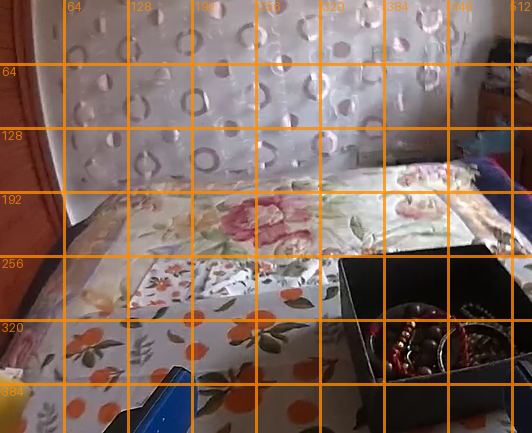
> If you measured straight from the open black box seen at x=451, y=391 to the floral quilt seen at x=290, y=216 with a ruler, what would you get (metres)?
0.93 metres
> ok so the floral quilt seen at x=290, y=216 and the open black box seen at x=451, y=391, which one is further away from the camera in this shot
The floral quilt
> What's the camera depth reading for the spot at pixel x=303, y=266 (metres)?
0.82 metres
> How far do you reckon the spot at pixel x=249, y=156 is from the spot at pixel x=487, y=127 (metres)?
1.38 metres
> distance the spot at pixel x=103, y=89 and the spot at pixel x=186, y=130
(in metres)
0.54 metres
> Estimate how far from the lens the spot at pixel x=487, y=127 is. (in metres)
1.92 metres
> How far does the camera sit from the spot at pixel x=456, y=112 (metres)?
1.97 metres
